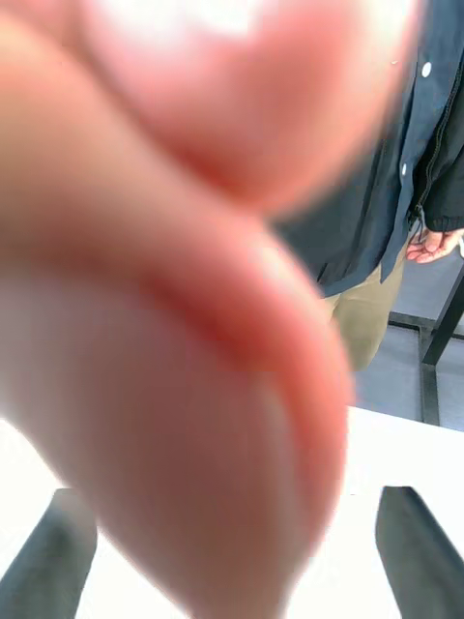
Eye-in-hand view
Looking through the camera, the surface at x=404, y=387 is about 1.264 meters away.
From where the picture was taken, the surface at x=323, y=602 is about 0.313 meters away.
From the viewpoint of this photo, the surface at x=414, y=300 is 1.545 meters away.
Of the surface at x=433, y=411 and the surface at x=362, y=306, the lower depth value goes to the surface at x=362, y=306.
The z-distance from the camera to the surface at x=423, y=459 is 0.400 meters.
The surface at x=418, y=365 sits 1.332 meters from the camera.
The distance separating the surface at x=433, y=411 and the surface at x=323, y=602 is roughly 1.051 meters.
